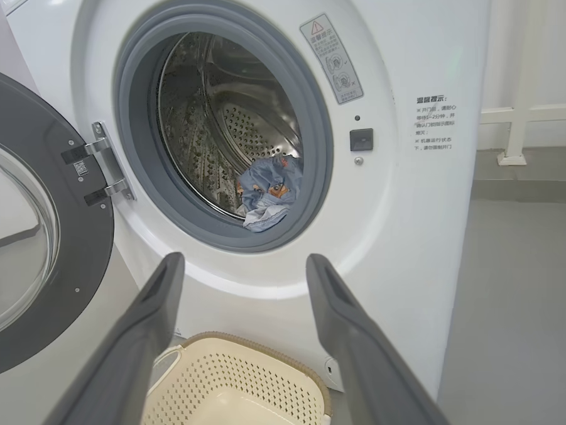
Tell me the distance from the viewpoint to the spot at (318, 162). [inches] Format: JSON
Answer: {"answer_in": 14.3}
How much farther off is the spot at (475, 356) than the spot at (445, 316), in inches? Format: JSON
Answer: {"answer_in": 9.2}
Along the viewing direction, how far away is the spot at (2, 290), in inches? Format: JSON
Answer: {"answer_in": 15.0}
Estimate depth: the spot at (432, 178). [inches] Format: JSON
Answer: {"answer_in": 12.3}
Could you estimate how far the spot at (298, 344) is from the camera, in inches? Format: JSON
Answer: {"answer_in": 20.4}
